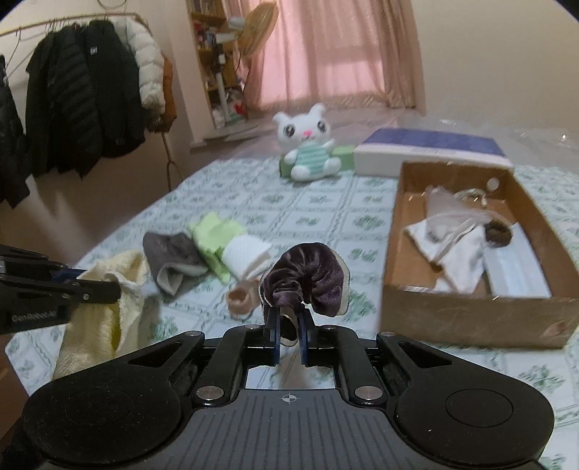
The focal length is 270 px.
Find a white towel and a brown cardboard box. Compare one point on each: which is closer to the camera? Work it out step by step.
White towel: pixel (246, 256), depth ~ 34.3 cm
Brown cardboard box: pixel (477, 319), depth ~ 18.1 cm
Compare the depths: 18.1 < 34.3
Closer to the camera: brown cardboard box
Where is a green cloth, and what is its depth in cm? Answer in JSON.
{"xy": [212, 234], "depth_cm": 39.4}
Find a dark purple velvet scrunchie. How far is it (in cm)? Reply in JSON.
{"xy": [308, 273], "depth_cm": 15.0}
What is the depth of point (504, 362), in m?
0.169
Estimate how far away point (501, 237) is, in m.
0.287
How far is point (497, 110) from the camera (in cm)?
91.3
